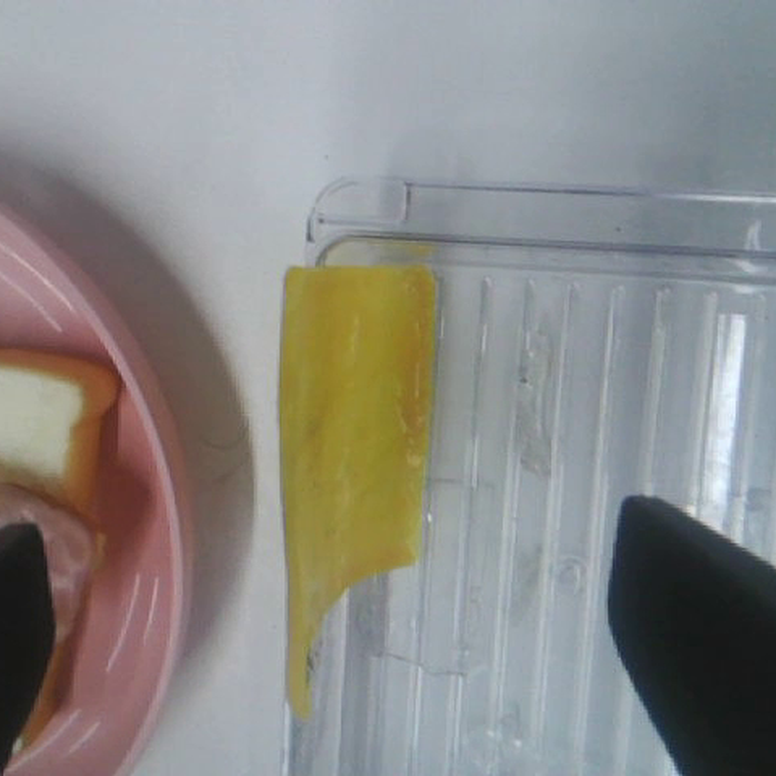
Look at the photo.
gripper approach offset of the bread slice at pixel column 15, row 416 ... 91 millimetres.
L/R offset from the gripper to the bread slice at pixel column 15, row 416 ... Left: 76 millimetres.
